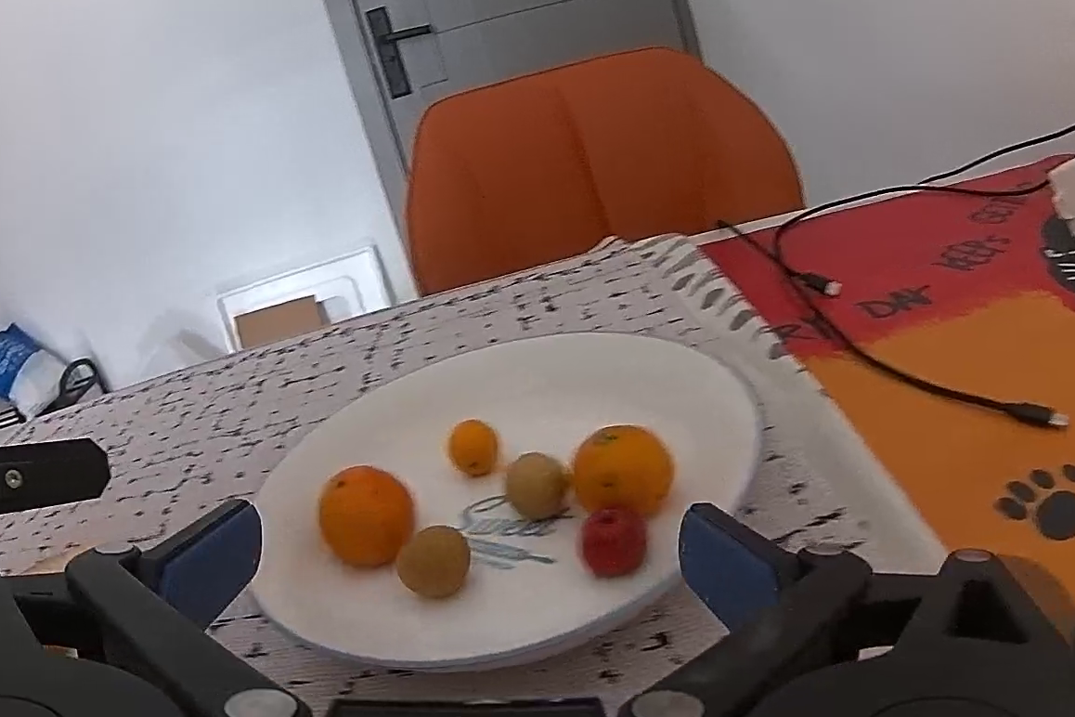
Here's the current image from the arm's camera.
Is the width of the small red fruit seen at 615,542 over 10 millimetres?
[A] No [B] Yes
B
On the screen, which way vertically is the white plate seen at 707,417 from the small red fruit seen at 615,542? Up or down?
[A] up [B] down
A
